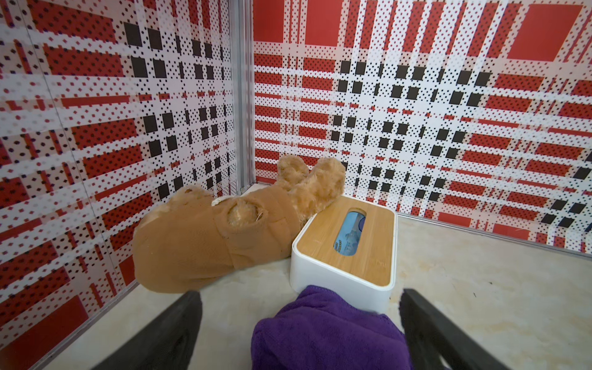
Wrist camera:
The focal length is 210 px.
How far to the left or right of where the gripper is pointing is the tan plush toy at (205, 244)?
Left: 10.7 centimetres.
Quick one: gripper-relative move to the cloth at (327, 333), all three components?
Right: 2.4 centimetres, down: 9.0 centimetres and forward: 3.6 centimetres.
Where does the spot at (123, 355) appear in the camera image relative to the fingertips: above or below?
Below.
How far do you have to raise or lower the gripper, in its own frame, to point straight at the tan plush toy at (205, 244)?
Down: 7.9 centimetres.
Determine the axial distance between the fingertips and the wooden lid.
Around 13.5 centimetres.
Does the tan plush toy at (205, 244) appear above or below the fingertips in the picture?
Above.
